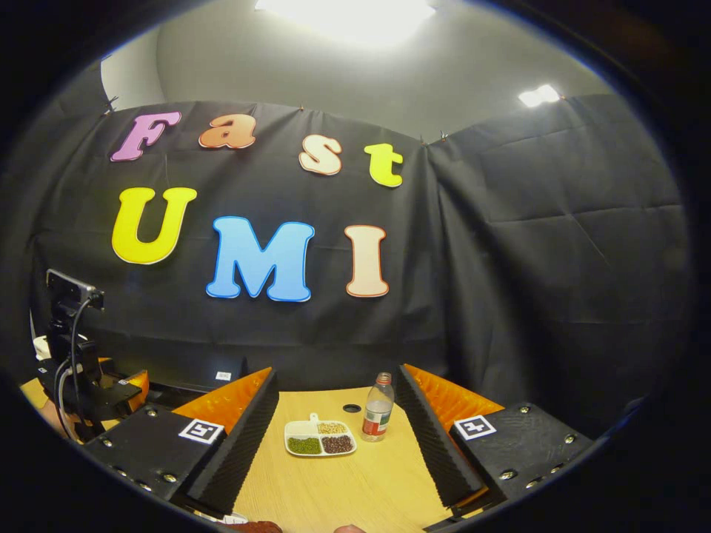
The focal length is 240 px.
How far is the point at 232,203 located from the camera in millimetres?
725

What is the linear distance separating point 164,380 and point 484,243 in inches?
45.13

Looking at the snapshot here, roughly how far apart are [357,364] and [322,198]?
2.319 feet

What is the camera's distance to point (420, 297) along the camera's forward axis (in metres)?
0.928

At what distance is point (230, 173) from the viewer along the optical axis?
732 millimetres

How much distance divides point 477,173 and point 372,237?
64.3cm

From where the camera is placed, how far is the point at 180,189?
2.129 ft

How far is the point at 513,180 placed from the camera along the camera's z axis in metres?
0.790

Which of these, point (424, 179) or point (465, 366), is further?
point (424, 179)

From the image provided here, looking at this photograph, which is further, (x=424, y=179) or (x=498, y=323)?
(x=424, y=179)

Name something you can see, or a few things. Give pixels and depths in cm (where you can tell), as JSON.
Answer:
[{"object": "red label", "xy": [378, 416], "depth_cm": 41.4}, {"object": "tabletop", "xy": [339, 488]}]

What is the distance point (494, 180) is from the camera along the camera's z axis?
0.872 metres

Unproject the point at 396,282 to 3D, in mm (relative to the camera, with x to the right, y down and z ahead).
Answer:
(158, 69, 901)

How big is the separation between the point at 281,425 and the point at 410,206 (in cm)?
102.8

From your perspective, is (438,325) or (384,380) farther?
(438,325)

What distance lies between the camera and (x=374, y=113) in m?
1.197

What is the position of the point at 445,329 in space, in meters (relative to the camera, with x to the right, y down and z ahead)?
(0.391, 0.300, 0.941)

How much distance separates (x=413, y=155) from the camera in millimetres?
1124
